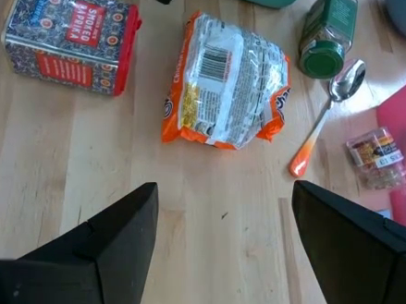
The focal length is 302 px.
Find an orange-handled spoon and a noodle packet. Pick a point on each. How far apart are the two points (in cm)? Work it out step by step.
Orange-handled spoon: pixel (304, 155), depth ≈ 29.6 cm
Noodle packet: pixel (226, 78), depth ≈ 25.4 cm
Difference in the image plane ≈ 10.4 cm
Depth difference = 29.6 - 25.4 = 4.2 cm
Distance = √(difference in the image plane² + depth difference²) = √(10.4² + 4.2²) = 11.2 cm
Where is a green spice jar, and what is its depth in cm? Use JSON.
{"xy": [327, 32], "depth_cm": 31.4}
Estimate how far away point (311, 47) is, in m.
0.312
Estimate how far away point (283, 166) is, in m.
0.287
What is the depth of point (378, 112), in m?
0.357
